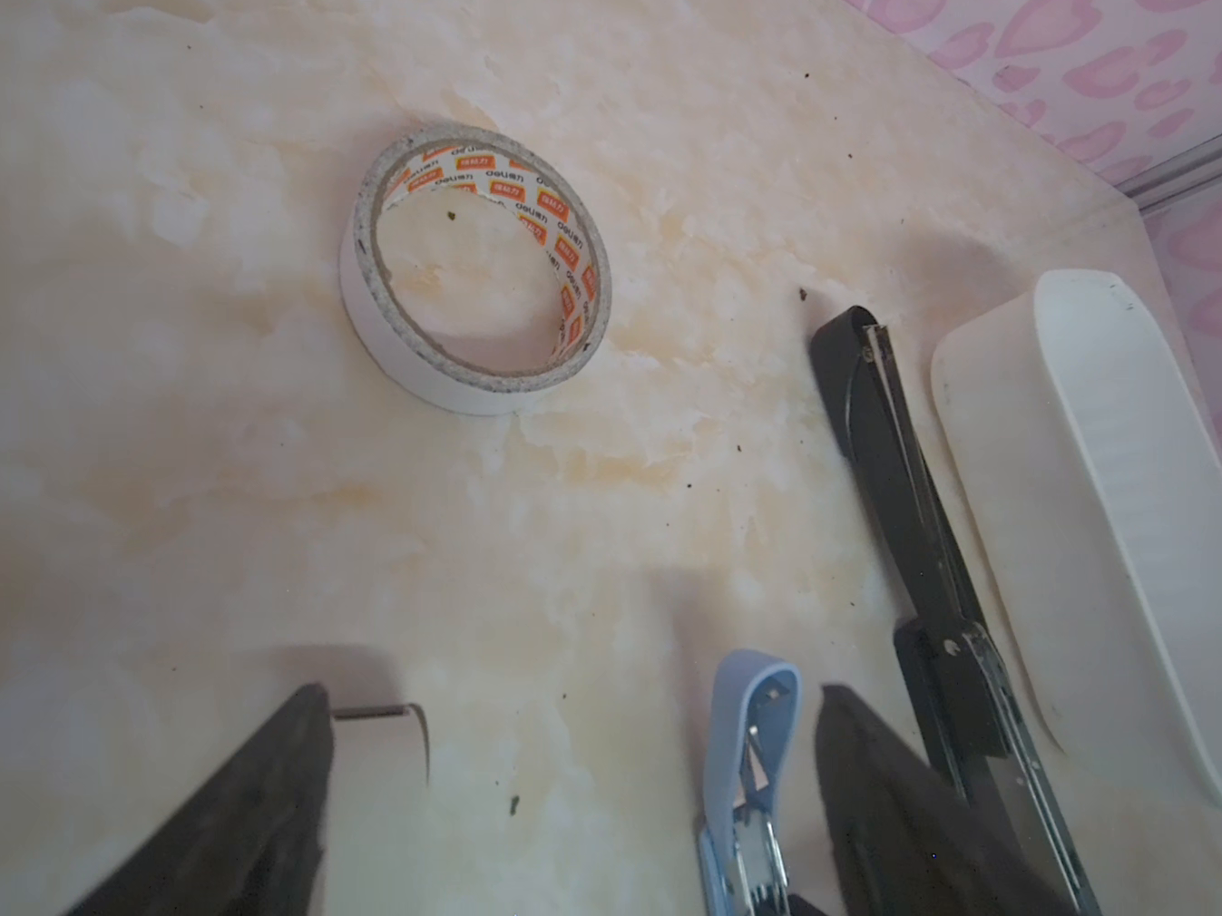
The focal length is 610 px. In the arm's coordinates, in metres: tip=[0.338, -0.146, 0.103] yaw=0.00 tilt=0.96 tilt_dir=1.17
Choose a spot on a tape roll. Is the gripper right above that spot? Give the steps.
Tape roll: pixel (455, 155)
Spot straight below the gripper: (394, 685)
Error right in the image: about -0.001 m
Error up in the image: about 0.157 m
Image right, in the arm's axes = (cos(yaw), sin(yaw)) = (cos(0.00), sin(0.00)) = (1.000, 0.000)
Image up, in the arm's axes = (-sin(yaw), cos(yaw)) = (0.000, 1.000)
Move = error right * image right + error up * image up = -0.001 * (1.000, 0.000) + 0.157 * (0.000, 1.000) = (-0.001, 0.157) m
New position = tip + move = (0.338, -0.146) + (-0.001, 0.157) = (0.337, 0.011) m
Distance to move = sqrt((-0.001)^2 + 0.157^2) = 0.157 m
Lined up (within 0.02 m)? 0.157 >= 0.02, so no
